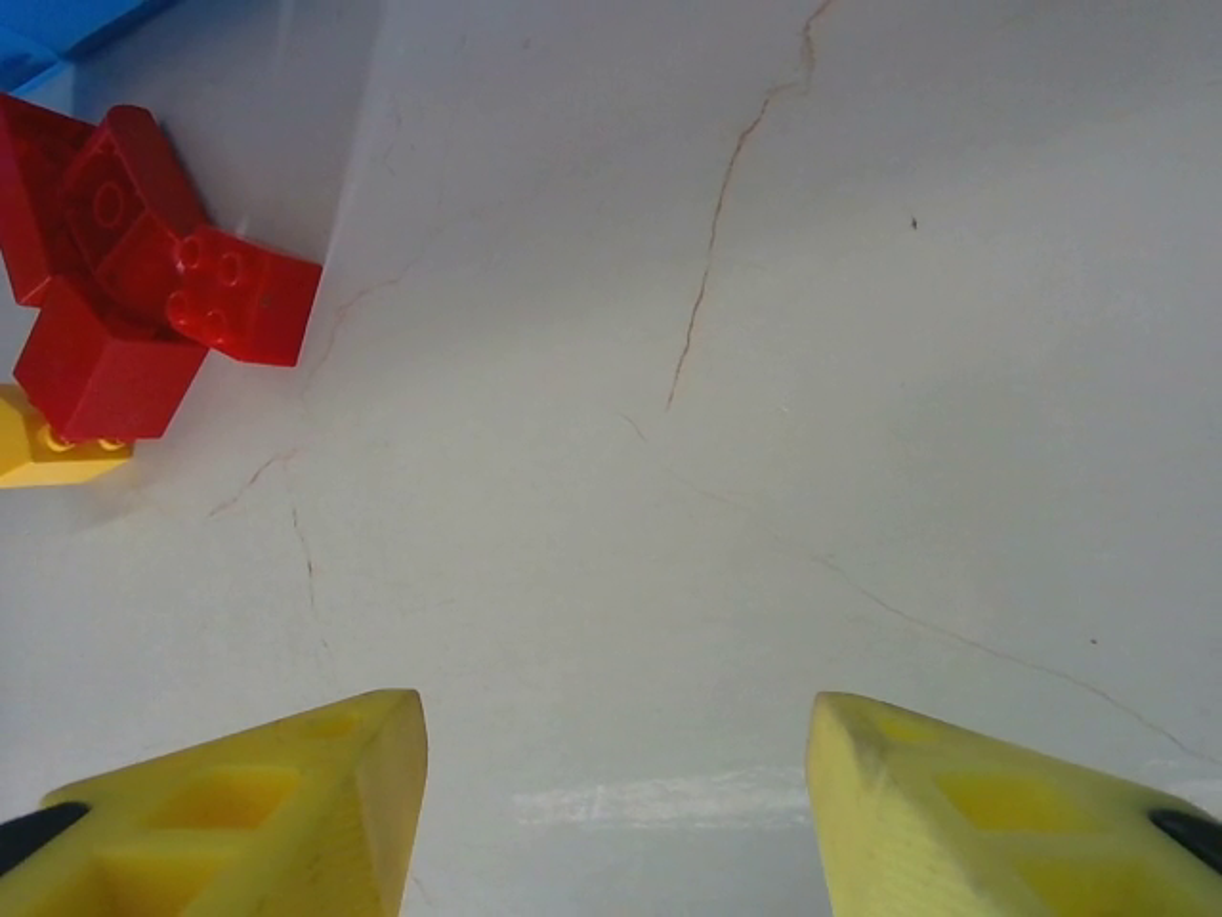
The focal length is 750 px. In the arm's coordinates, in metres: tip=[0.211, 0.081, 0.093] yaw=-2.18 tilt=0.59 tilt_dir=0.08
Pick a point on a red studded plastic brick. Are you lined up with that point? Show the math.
Red studded plastic brick: pixel (107, 377)
Where the gripper would land: (759, 601)
Gap right in the picture ≈ -0.186 m
Gap up in the picture ≈ 0.054 m
Picture right, in the arm's axes = (cos(yaw), sin(yaw)) = (cos(-2.18), sin(-2.18)) = (-0.572, -0.820)
Picture up, in the arm's axes = (-sin(yaw), cos(yaw)) = (0.820, -0.572)
Move = gap right × picture right + gap up × picture up = -0.186 × (-0.572, -0.820) + 0.054 × (0.820, -0.572) = (0.151, 0.122) m
Target = tip + move = (0.211, 0.081) + (0.151, 0.122) = (0.362, 0.203) m
Length of the move = √(0.151² + 0.122²) = 0.194 m
Lined up (within 0.02 m)? 0.194 ≥ 0.02, so no
